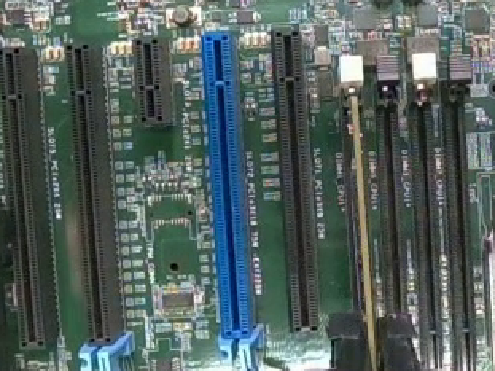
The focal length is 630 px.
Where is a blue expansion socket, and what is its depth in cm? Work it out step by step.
Location: (241, 333)
Endpoints: (221, 30), (242, 367)
Span in the image = sqrt((242 - 221)^2 + (367 - 30)^2) = 338 px
Real span ≈ 9.9 cm
Distance = focal length * real span / span in the image = 630 * 9.9 / 338 = 18.5 cm
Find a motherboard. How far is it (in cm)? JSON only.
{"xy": [234, 110], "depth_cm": 18.6}
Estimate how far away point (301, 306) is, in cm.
19.2
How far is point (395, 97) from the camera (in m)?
0.184
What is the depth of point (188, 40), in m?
0.193
